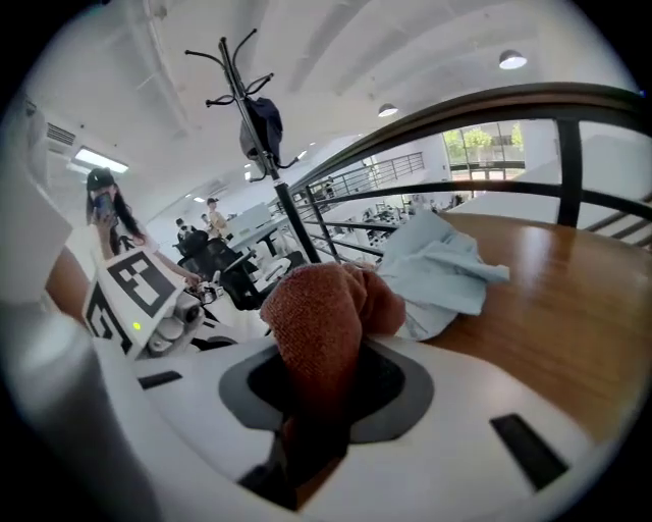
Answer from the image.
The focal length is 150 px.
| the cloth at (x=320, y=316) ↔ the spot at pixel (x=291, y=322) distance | 1.4 centimetres |
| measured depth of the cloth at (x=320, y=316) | 7.0 centimetres |
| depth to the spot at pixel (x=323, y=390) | 6.8 centimetres |
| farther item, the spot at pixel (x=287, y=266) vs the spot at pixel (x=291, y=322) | the spot at pixel (x=287, y=266) |
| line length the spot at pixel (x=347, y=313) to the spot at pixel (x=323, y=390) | 4.6 centimetres |
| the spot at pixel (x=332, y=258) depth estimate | 173.8 centimetres |
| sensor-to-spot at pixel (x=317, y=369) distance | 6.8 centimetres |
